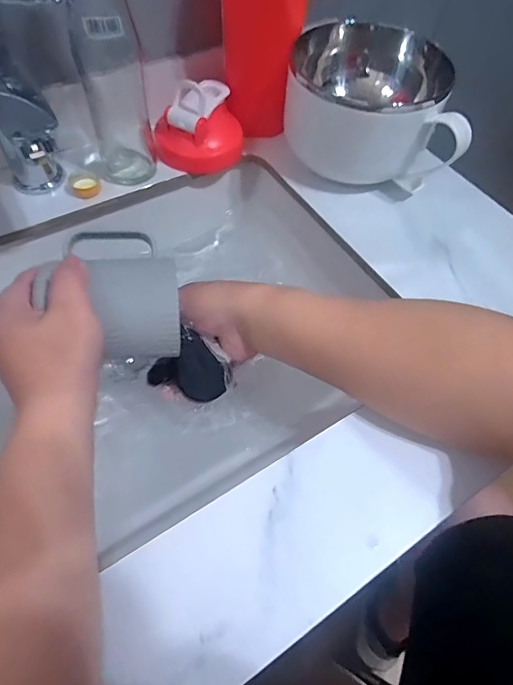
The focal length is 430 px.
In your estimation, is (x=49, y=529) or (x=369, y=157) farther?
(x=369, y=157)

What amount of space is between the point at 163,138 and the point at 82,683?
1.456ft

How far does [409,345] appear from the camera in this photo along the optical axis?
0.290 m

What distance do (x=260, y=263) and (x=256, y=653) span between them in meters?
0.376

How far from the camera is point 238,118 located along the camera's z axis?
0.471 meters

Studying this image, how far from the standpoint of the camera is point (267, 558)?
27.0 centimetres

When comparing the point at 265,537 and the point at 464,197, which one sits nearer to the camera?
the point at 265,537

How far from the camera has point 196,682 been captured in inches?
9.25

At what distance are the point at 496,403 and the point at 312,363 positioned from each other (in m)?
0.127

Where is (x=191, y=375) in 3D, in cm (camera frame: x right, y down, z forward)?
(-5.7, 2.9, 37.9)

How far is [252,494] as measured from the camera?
0.950ft

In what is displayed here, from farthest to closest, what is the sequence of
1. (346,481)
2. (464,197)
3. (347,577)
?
(464,197) > (346,481) > (347,577)

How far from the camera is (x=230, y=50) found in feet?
1.409

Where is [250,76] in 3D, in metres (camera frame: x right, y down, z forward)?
(-0.006, -0.267, 0.435)

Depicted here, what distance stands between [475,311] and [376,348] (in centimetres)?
6.8

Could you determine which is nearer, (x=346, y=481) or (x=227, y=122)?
(x=346, y=481)

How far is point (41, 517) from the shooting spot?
22.6 centimetres

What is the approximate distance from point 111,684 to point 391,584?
0.728m

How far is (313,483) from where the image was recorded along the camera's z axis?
0.966 feet

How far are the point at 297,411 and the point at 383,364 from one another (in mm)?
116

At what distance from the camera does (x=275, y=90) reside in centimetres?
43.5

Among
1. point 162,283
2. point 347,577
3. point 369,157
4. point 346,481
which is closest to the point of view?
point 347,577

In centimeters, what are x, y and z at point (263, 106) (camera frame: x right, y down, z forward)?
(0.7, -24.5, 44.9)
